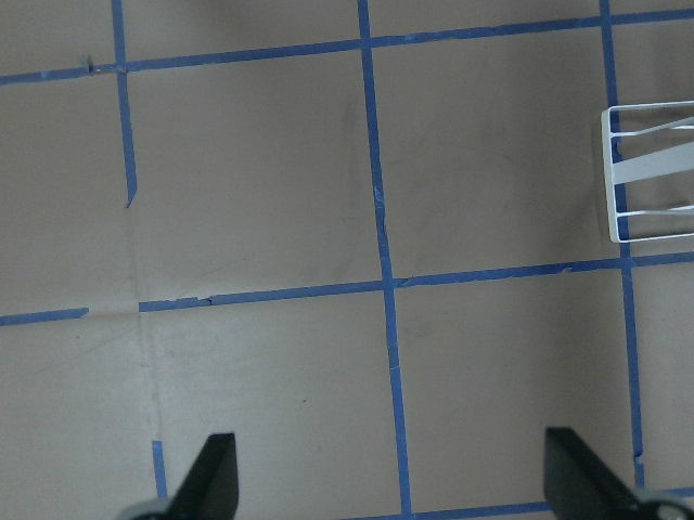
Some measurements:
1. Is it the surface at (x=483, y=475) or the surface at (x=210, y=501) that's farther from the camera?
surface at (x=483, y=475)
2. I'd like the distance from the camera to the surface at (x=52, y=27). Use inches.
19.3
3. Based on this photo, what's the distance between the surface at (x=515, y=394) and the surface at (x=52, y=27)? Use inches.
23.0
4. Measure how far the surface at (x=324, y=199) and the surface at (x=153, y=280) are from each other. Use inches.
7.4
5. I want to know how far the surface at (x=483, y=475) is from the surface at (x=210, y=501). Use inches.
17.8
6. the depth at the surface at (x=515, y=394)? Use inches.
19.9
7. What's the distance to the surface at (x=153, y=280) from the camera position? Use inches.
19.8
8. Estimate the distance between the camera and the surface at (x=668, y=471). Use inches.
20.0
